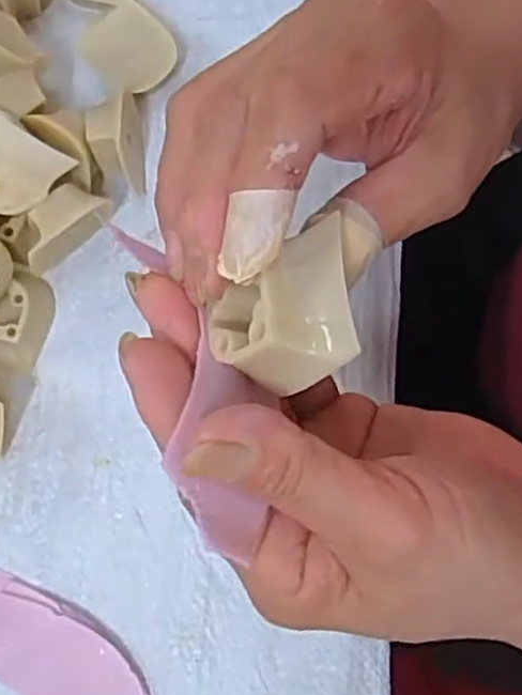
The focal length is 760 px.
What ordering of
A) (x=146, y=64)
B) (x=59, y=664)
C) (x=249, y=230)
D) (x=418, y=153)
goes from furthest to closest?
(x=146, y=64), (x=59, y=664), (x=418, y=153), (x=249, y=230)

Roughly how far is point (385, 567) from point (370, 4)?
14.3cm

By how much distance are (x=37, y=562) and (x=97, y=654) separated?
0.05 metres

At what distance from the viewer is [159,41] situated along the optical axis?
40.0cm

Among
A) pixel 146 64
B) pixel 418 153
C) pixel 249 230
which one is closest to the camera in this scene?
pixel 249 230

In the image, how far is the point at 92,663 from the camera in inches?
13.98

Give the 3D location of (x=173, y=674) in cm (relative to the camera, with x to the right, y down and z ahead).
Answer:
(-3.9, 14.9, 36.0)

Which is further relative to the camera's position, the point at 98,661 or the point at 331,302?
the point at 98,661

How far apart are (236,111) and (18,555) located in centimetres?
26.3

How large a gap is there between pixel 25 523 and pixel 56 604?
0.04m

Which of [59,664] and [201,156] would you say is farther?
[59,664]

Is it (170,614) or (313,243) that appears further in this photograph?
(170,614)

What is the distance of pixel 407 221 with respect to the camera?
216mm

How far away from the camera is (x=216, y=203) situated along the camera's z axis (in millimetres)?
196

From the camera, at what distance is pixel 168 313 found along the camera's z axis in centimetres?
21.1

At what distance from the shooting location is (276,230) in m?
0.19

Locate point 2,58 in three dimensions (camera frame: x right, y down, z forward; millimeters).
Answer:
(-115, -130, 341)

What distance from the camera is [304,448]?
190 millimetres

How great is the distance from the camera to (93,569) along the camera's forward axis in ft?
1.21

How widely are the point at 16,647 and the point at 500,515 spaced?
0.822 feet

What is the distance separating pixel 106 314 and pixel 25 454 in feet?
0.26

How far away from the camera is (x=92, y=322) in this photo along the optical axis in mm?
392

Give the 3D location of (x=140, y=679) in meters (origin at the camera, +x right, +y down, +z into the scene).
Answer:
(-0.054, 0.150, 0.358)
